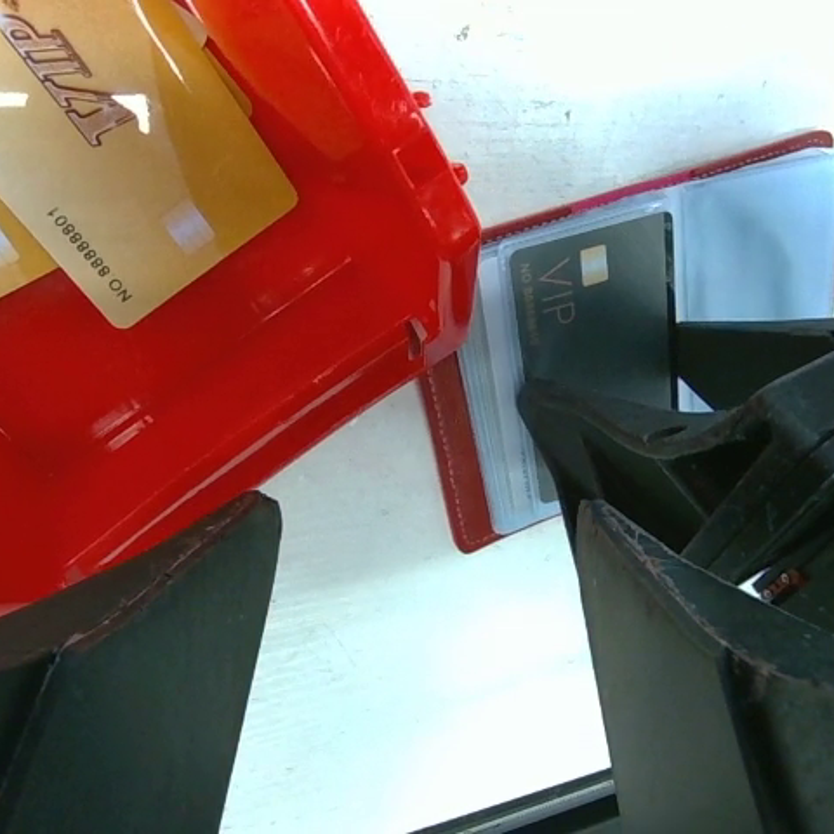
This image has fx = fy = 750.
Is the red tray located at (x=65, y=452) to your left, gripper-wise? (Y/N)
Y.

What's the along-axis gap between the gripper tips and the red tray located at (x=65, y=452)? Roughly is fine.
3 centimetres.

